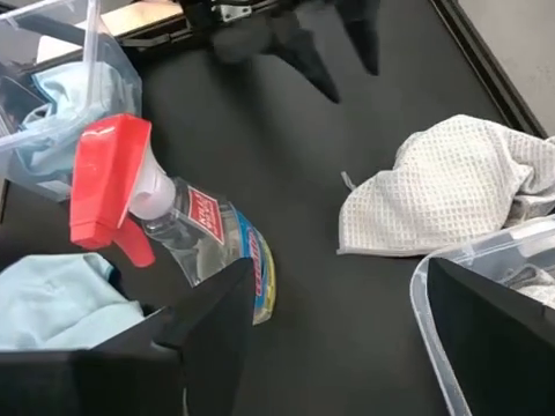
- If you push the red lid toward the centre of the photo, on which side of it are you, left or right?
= left
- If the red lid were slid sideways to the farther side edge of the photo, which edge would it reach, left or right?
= right
